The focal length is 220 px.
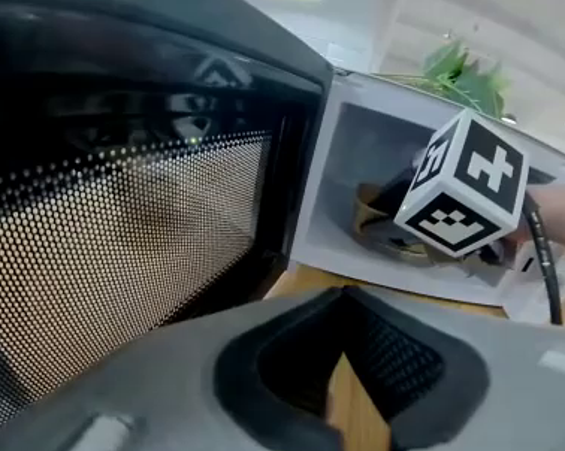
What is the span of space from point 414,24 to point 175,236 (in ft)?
18.871

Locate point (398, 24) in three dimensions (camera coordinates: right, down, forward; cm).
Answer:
(232.4, -438.4, 323.2)

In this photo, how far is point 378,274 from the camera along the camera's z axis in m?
0.281

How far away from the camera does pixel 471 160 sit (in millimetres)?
100

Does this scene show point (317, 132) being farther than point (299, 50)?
Yes

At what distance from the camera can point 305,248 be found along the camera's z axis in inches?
11.41

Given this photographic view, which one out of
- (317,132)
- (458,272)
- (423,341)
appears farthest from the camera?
(458,272)

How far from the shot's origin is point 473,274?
0.820ft

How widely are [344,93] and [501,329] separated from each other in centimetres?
21.3

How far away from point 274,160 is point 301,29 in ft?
18.099

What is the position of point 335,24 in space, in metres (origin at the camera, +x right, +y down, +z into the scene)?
(0.888, -4.192, 3.477)

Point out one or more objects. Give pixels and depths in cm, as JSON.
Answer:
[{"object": "bowl", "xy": [381, 217], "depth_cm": 25.0}]

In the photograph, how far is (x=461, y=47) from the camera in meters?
0.184

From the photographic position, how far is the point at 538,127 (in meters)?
3.055

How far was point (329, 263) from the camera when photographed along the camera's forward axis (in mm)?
294

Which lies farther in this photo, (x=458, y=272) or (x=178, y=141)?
(x=458, y=272)

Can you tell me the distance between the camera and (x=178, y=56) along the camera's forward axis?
0.198 ft
